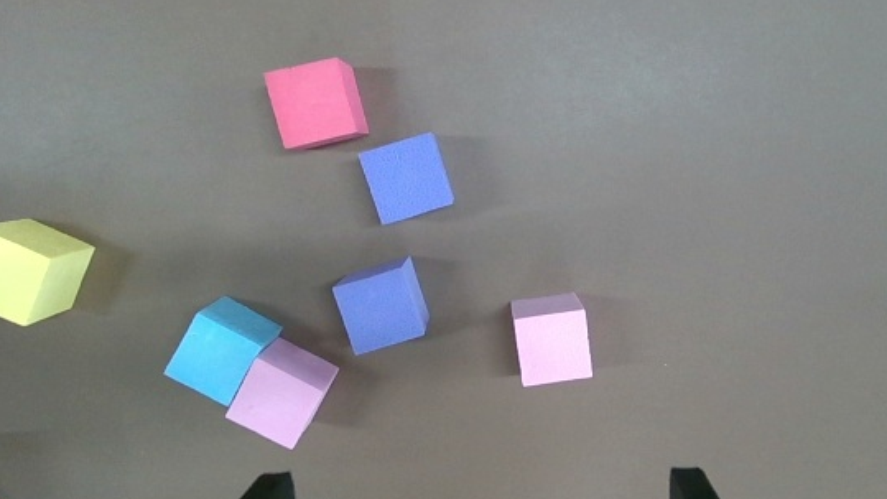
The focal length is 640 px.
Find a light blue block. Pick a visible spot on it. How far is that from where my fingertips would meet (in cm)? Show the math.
Where the fingertips would meet: pixel (483, 481), depth ≈ 16.4 cm
Light blue block: pixel (219, 346), depth ≈ 52.4 cm
Forward = object depth - fingertip depth = 52.4 - 16.4 = 36.0 cm
Right of the fingertips ≈ -24.2 cm
Down from the fingertips ≈ 2.1 cm
Total distance = sqrt(forward^2 + right^2 + down^2) = sqrt(36.0^2 + (-24.2)^2 + 2.1^2) = 43.4 cm
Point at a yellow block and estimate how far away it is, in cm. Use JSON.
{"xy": [40, 264], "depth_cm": 50.5}
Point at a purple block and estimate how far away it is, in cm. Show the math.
Location: (548, 321)
Edges: (546, 297), (558, 380)
Size in pixels = sqrt((558 - 546)^2 + (380 - 297)^2) = 84 px
Real size ≈ 7.3 cm
Depth = focal length * real size / size in pixels = 640 * 7.3 / 84 = 55.6 cm
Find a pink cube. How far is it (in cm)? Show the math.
Location: (315, 97)
Edges: (275, 114), (358, 93)
Size in pixels = sqrt((358 - 275)^2 + (114 - 93)^2) = 86 px
Real size ≈ 6.6 cm
Depth = focal length * real size / size in pixels = 640 * 6.6 / 86 = 49.1 cm
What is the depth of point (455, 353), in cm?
59.6
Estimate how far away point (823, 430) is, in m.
0.626
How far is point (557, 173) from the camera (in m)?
0.574
